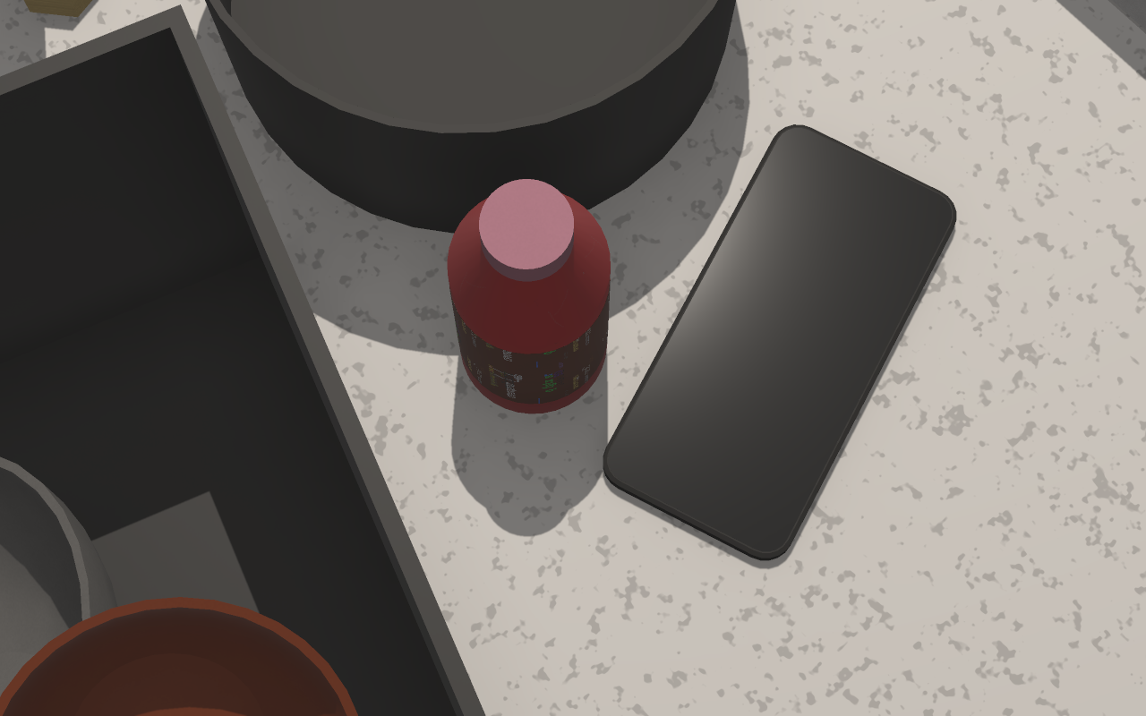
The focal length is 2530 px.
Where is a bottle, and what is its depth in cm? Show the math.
Position in the image: (530, 296)
Edge pixels: (451, 296), (609, 296)
Apparent size = 609 - 451 = 158 px
Real size ≈ 5.2 cm
Distance = focal length * real size / apparent size = 2530 * 5.2 / 158 = 83.3 cm
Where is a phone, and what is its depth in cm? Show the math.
Position in the image: (779, 342)
Edge pixels: (685, 522), (872, 158)
Apparent size = sqrt((872 - 685)^2 + (522 - 158)^2) = 409 px
Real size ≈ 15.5 cm
Distance = focal length * real size / apparent size = 2530 * 15.5 / 409 = 95.9 cm
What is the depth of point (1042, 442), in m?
0.919
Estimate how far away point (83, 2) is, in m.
0.959
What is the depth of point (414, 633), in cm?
89.8
